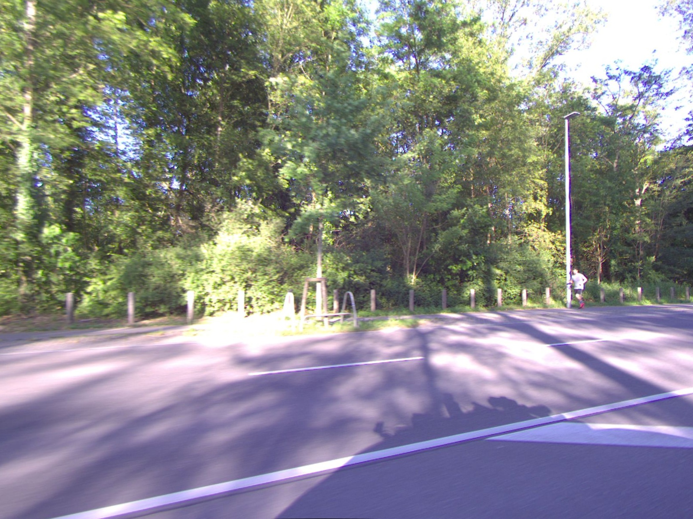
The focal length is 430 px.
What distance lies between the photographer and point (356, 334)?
30.5 ft

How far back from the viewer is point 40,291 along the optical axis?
1214cm

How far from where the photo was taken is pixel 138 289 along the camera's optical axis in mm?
12739

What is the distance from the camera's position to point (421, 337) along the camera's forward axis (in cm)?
934

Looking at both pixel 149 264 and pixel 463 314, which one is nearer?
pixel 149 264

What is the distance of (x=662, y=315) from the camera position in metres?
14.8

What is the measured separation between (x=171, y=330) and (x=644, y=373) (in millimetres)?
9065

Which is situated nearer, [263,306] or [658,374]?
[658,374]

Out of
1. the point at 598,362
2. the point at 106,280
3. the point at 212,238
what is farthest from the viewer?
the point at 212,238

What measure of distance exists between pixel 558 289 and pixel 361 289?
1273cm

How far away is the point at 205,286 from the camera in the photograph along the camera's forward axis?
1348cm

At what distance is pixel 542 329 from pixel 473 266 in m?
8.06

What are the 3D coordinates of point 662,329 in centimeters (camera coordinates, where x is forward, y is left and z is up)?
(1110, -795, -171)

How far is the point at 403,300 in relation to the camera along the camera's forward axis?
17459 millimetres

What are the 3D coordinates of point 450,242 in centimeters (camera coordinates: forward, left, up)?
(1929, -463, 73)

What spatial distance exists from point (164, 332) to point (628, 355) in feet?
30.5

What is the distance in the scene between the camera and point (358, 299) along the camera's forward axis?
1610 centimetres

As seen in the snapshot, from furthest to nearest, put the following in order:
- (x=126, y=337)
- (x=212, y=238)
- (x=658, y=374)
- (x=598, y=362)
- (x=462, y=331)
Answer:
(x=212, y=238) → (x=462, y=331) → (x=126, y=337) → (x=598, y=362) → (x=658, y=374)

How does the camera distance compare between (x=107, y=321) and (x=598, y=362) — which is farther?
(x=107, y=321)

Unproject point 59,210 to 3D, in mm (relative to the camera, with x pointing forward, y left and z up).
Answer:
(16223, 11265, 1842)

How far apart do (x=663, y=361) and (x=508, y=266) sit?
511 inches

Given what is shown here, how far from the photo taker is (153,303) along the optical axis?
14559 millimetres

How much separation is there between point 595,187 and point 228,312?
30.3m
